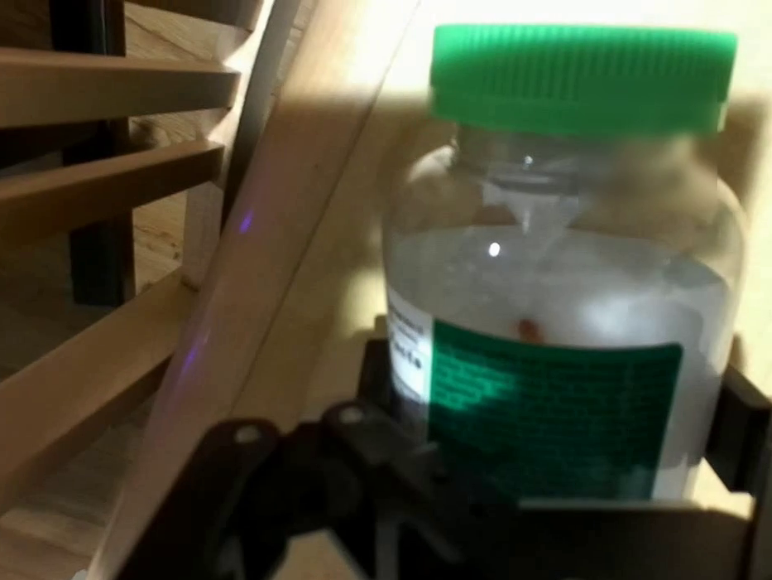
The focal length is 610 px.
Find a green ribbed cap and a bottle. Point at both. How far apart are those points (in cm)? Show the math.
Green ribbed cap: pixel (550, 79), depth: about 10.6 cm
Bottle: pixel (565, 222), depth: about 11.4 cm
Difference across the image: about 2.4 cm
Depth difference = 11.4 - 10.6 = 0.8 cm
Distance = sqrt(difference across the image^2 + depth difference^2) = sqrt(2.4^2 + 0.8^2) = 2.5 cm
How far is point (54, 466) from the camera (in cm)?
26.8
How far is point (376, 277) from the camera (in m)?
0.20
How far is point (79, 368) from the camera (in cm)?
30.5
